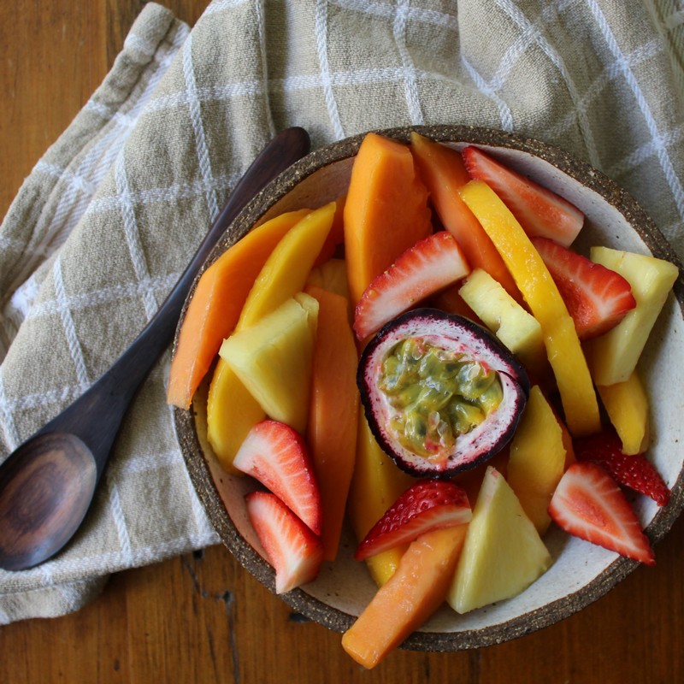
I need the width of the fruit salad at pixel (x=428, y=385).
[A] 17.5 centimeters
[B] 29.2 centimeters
A

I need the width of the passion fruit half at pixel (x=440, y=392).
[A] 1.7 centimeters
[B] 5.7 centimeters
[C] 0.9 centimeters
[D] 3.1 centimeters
B

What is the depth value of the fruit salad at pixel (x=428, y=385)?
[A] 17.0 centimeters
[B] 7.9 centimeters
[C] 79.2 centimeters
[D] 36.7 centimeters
D

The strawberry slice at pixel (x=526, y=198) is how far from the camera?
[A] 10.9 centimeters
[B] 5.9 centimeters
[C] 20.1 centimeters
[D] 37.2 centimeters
D

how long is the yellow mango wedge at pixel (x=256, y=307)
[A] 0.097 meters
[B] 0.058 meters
A

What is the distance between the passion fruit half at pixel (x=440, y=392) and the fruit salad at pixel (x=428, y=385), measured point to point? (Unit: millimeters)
5 millimeters

